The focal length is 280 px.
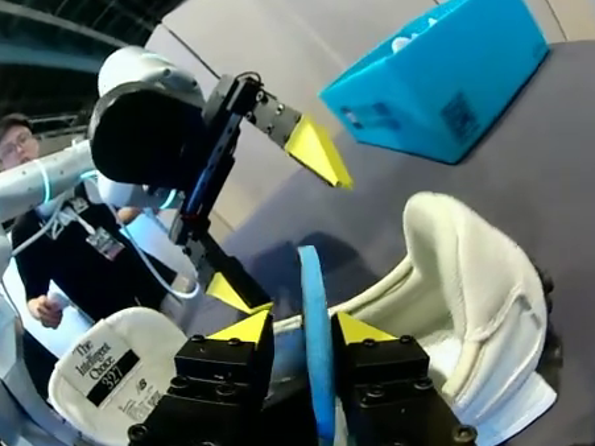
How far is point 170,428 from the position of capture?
0.050 metres

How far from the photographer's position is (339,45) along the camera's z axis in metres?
1.469

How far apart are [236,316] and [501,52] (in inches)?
21.31

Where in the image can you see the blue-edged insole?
(312, 269)

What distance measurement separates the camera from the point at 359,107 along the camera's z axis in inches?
15.99

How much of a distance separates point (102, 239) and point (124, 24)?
5.186 m

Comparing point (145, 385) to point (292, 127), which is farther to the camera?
point (292, 127)

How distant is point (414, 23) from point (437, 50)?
0.373 m

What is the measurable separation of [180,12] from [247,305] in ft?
5.916

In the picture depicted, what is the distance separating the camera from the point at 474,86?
24.4 centimetres

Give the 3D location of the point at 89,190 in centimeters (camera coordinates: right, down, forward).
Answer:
(-54.7, -7.8, 57.5)

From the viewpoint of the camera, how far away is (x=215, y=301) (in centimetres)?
53.2

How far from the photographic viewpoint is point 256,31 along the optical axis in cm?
136.6

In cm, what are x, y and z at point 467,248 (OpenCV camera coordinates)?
(5.5, 0.9, 7.8)

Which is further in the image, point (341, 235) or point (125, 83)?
point (341, 235)

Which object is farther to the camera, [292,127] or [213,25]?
[213,25]

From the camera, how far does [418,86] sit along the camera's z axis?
0.240 m

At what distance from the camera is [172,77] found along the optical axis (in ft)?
0.703
